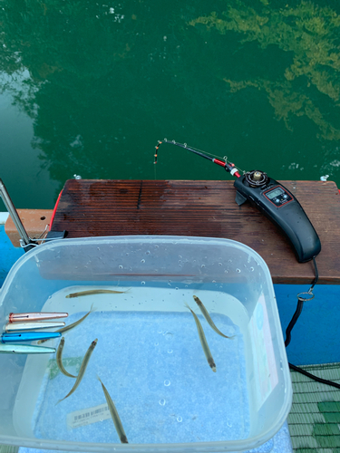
estimated depth of the black cable at (x=300, y=306) ... 19 inches
more distant: the surface at (x=108, y=355) or the surface at (x=324, y=342) ... the surface at (x=324, y=342)
the white label sticker at (x=263, y=352) distance from the small fish at (x=203, y=341) ... 3 inches
the surface at (x=324, y=342)–the black cable at (x=300, y=306) distance ... 6 inches
line length the surface at (x=315, y=328) to the surface at (x=72, y=216) ... 14 inches
more distant of the surface at (x=72, y=216) / the white label sticker at (x=263, y=352) ... the surface at (x=72, y=216)
